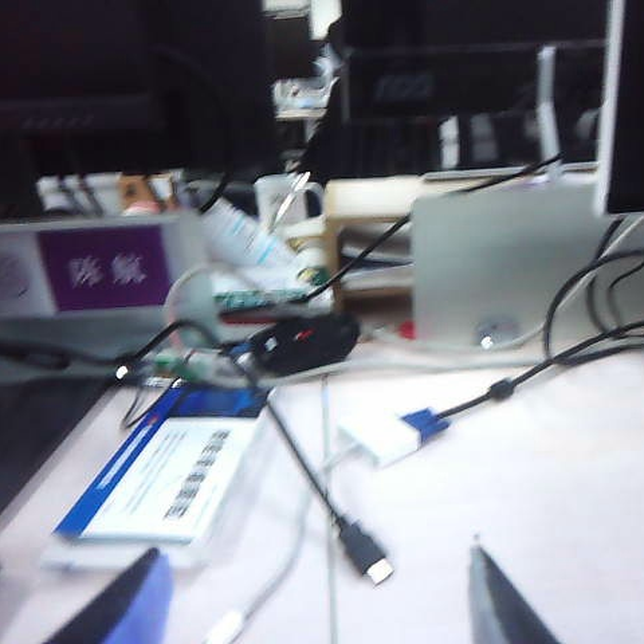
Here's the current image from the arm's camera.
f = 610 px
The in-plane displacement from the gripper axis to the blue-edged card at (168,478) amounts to 13.2 cm to the left and 21.3 cm down.
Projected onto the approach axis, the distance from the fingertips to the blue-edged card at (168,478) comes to 24.6 cm.
